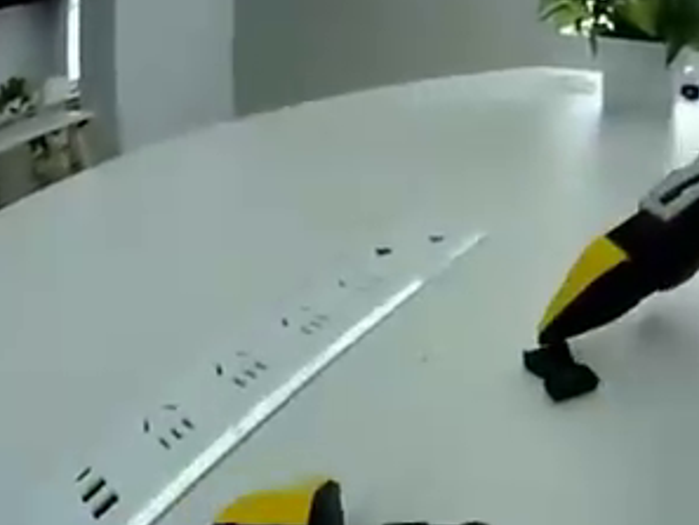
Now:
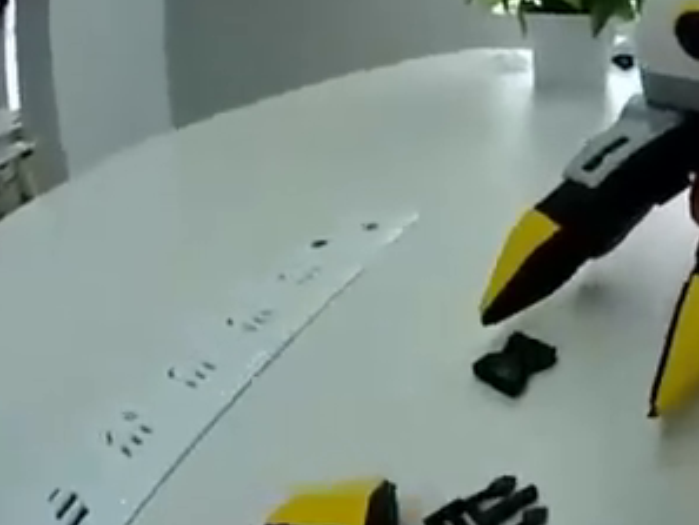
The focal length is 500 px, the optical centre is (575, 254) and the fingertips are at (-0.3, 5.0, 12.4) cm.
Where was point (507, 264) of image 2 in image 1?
[569, 289]
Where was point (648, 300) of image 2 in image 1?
out of view
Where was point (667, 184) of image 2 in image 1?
out of view
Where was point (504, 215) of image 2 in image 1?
[572, 241]
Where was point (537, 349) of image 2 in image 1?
[581, 374]
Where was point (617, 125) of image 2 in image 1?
[698, 161]
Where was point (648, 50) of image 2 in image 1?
out of view
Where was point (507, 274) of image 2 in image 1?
[567, 298]
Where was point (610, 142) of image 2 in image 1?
[690, 177]
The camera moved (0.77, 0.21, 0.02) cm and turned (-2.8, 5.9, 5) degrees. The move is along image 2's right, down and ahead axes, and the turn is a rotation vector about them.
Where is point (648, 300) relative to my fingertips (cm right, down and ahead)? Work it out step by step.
In image 1: out of view, so can't triangulate
Estimated depth ≈ 23.3 cm
Right of the camera = (x - centre x) · depth / focal length = (648 - 575) · 23.3 / 500 = 3.4 cm
Down from the camera = (y - centre y) · depth / focal length = (300 - 254) · 23.3 / 500 = 2.1 cm
Offset = (right, down, depth) - fingertips = (3.4, 2.1, 23.3) - (-0.3, 5.0, 12.4) = (3.7, -2.9, 10.9) cm
Would the fingertips close on that exact spot? no
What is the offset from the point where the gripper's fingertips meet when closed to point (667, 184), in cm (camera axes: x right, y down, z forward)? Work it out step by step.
In image 1: out of view, so can't triangulate
Estimated depth ≈ 22.6 cm
Right of the camera = (x - centre x) · depth / focal length = (667 - 575) · 22.6 / 500 = 4.2 cm
Down from the camera = (y - centre y) · depth / focal length = (184 - 254) · 22.6 / 500 = -3.2 cm
Offset = (right, down, depth) - fingertips = (4.2, -3.2, 22.6) - (-0.3, 5.0, 12.4) = (4.5, -8.2, 10.2) cm
Would the fingertips close on that exact spot? no
